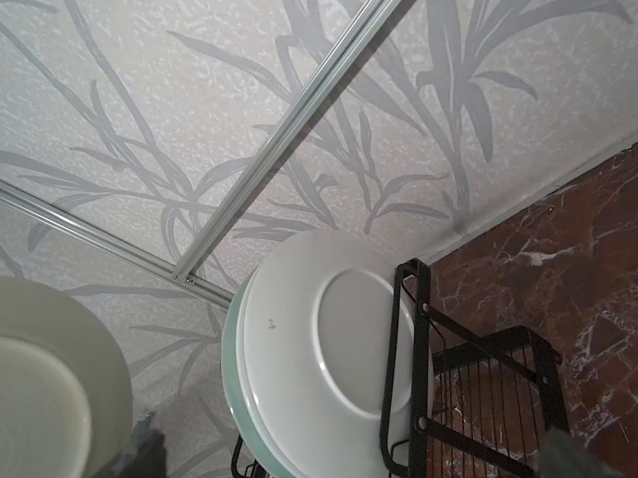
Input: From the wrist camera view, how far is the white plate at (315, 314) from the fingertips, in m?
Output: Approximately 0.182 m.
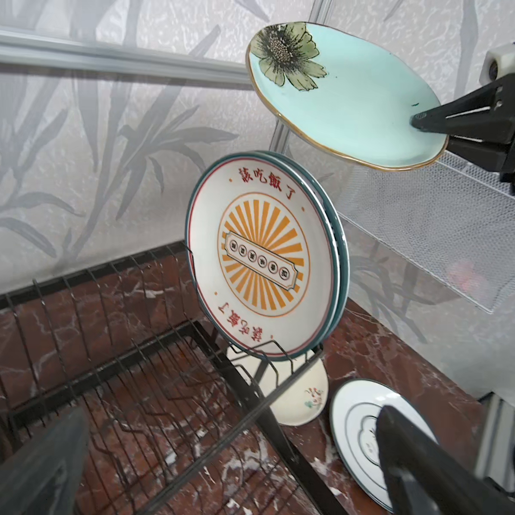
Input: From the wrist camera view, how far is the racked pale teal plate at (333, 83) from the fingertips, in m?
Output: Approximately 0.309 m.
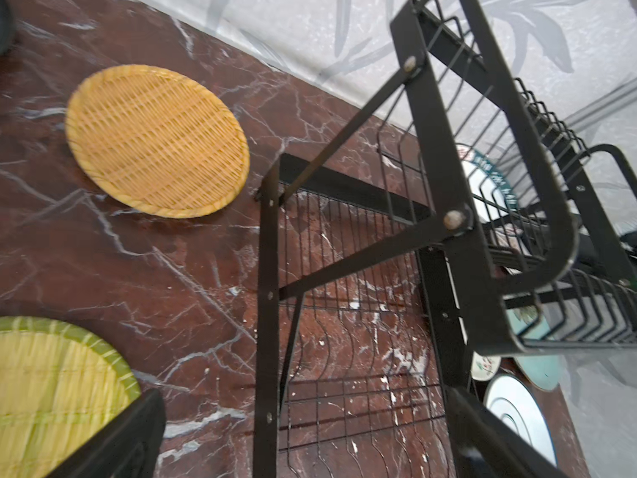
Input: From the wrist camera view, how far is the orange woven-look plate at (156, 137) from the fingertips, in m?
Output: Approximately 0.325 m.
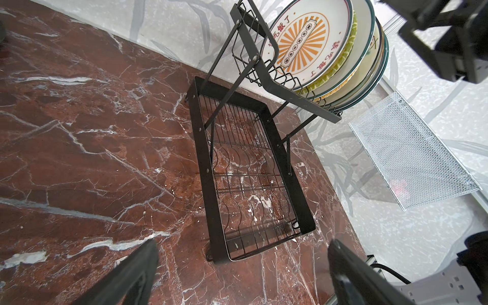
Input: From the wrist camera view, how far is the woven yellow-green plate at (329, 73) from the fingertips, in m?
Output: Approximately 0.300 m.
